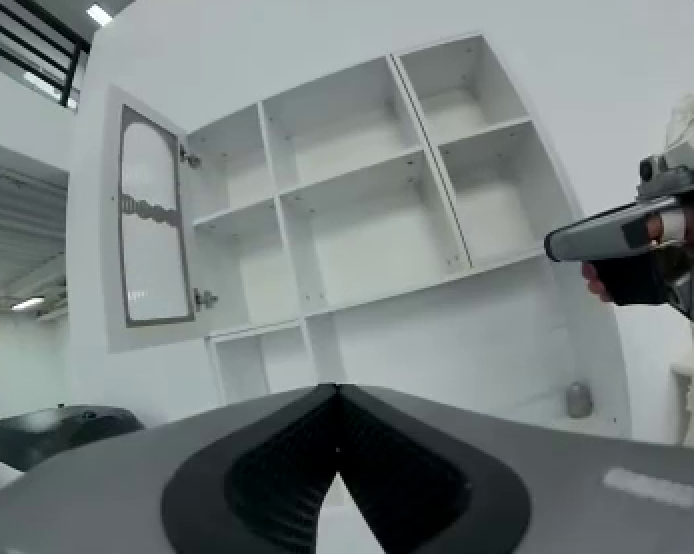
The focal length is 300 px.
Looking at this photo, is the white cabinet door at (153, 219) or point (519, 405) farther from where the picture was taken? point (519, 405)
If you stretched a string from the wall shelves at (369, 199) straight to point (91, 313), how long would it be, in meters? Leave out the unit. 1.366
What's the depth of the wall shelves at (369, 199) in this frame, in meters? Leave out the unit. 0.927
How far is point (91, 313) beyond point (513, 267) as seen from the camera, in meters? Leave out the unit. 0.313
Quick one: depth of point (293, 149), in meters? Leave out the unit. 0.989
